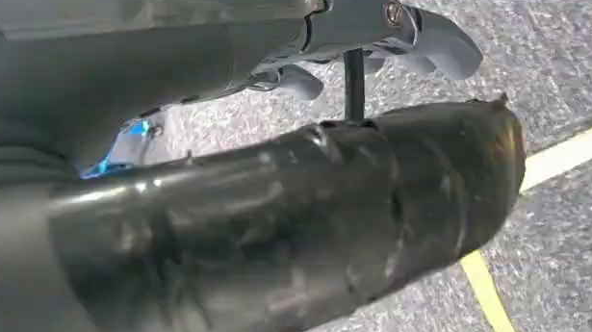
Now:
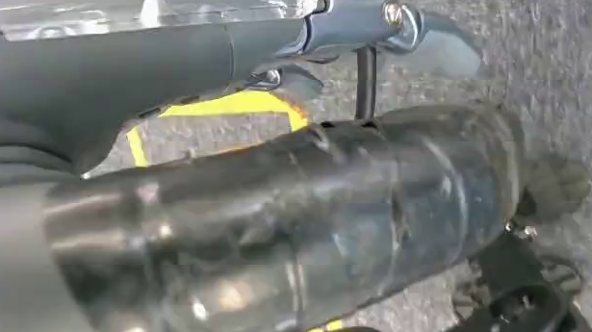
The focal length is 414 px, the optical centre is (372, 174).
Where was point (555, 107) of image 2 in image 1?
out of view
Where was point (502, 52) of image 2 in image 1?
out of view
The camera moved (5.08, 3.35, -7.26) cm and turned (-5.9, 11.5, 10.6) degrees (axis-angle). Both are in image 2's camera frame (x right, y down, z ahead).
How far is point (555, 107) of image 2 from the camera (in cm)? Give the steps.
In image 1: out of view, so can't triangulate
Depth ~ 63.2 cm
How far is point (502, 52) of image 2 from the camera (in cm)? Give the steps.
In image 1: out of view, so can't triangulate
Depth ~ 63.7 cm
